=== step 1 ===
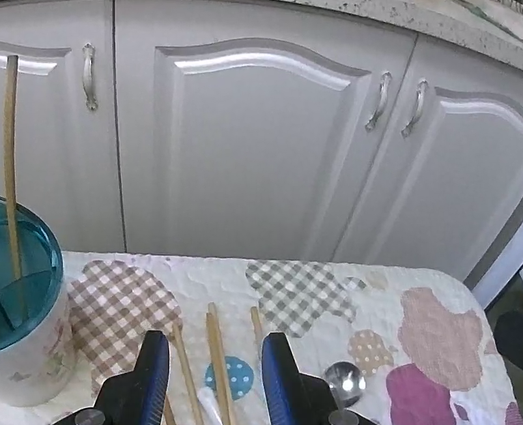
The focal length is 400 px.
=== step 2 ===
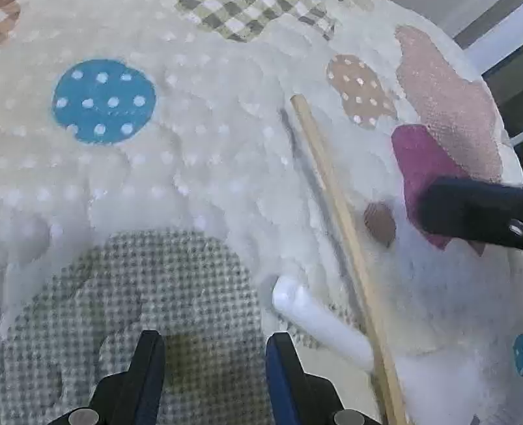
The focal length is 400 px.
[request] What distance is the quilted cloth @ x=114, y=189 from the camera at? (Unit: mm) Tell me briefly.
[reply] Its depth is about 136 mm.
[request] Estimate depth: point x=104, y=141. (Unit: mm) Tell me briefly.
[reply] Around 140 mm.
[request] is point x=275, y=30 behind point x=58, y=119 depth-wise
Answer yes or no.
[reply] yes
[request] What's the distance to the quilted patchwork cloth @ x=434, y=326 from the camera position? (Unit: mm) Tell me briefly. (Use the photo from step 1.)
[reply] It's 400 mm away.
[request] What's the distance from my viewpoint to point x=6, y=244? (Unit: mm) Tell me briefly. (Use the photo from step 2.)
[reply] I'd say 113 mm.
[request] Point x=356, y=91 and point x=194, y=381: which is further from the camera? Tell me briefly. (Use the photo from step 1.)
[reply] The more distant is point x=356, y=91.
